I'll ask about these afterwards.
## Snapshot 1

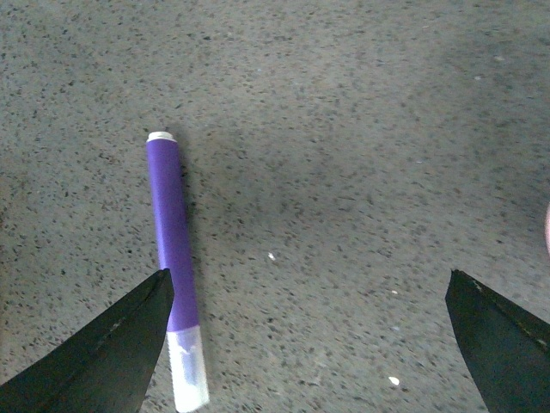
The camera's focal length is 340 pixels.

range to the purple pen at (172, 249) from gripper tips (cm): 9
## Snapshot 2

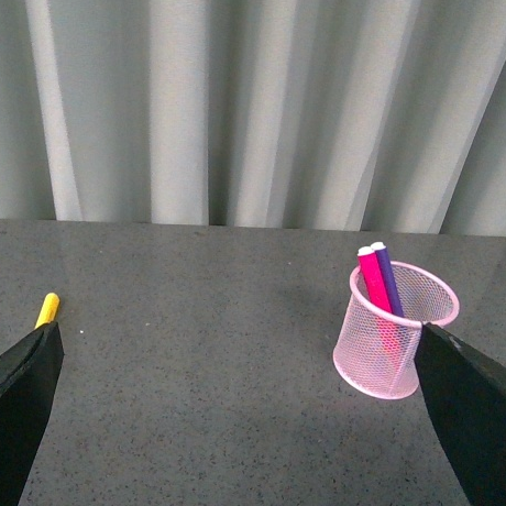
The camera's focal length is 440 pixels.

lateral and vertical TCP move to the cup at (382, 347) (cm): right by 15, down by 19
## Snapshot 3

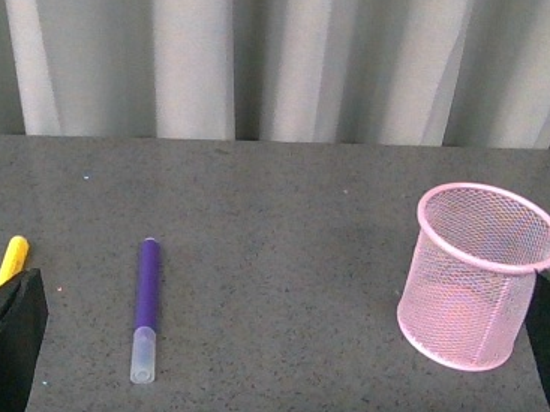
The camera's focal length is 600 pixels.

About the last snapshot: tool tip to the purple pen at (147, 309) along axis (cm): 24
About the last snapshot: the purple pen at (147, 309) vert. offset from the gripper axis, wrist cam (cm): down by 23
